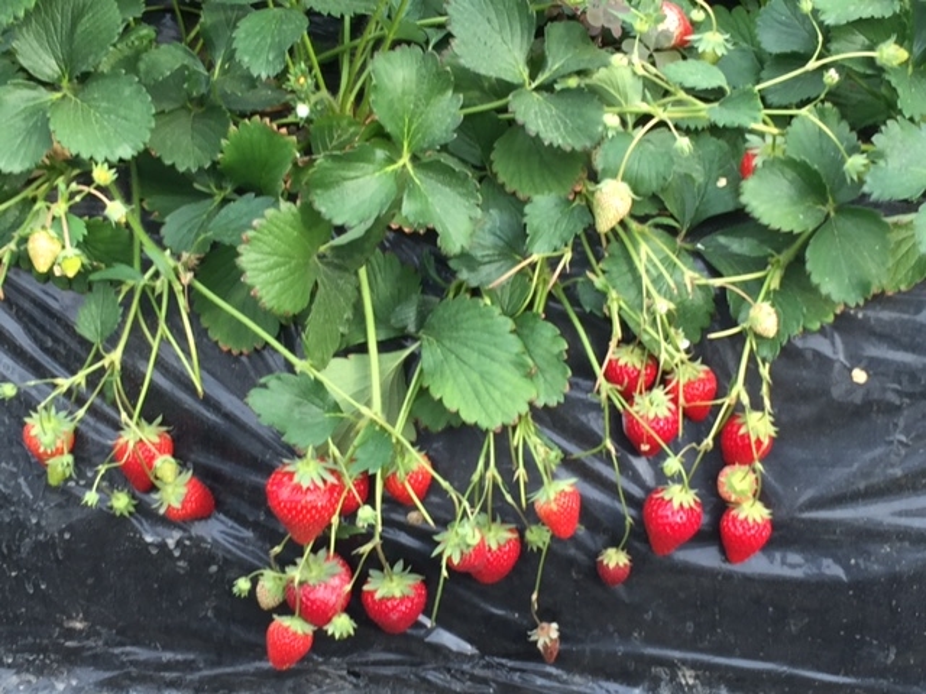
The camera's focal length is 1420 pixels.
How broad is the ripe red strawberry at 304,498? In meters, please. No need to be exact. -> Approximately 0.04 meters.
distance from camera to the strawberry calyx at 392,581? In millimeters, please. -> 757 millimeters, roughly.
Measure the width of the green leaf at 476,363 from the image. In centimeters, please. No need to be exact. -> I'd say 5 centimeters.
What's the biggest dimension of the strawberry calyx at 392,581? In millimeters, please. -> Around 32 millimeters long.
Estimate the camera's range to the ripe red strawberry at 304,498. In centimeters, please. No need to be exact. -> Somewhere near 70 centimeters.
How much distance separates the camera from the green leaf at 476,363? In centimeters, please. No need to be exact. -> 71 centimeters from the camera.
